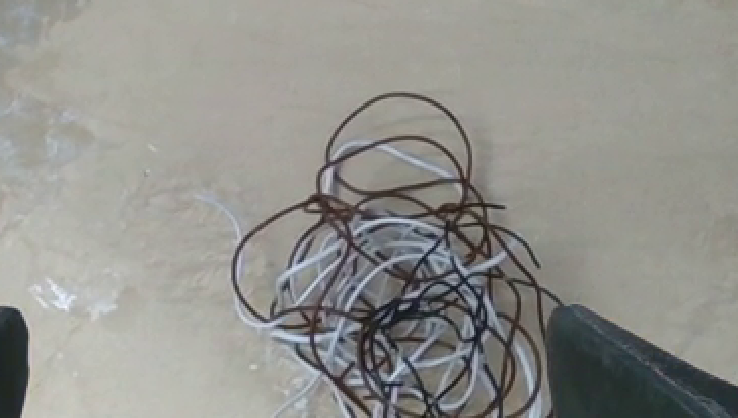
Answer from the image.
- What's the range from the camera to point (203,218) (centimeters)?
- About 40.4 cm.
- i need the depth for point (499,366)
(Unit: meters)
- About 0.363 m.
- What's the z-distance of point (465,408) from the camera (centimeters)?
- About 35.7 cm.
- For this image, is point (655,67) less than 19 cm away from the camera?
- No.
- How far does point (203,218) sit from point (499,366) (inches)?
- About 5.9 in.
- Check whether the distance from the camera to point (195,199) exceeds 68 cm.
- No.
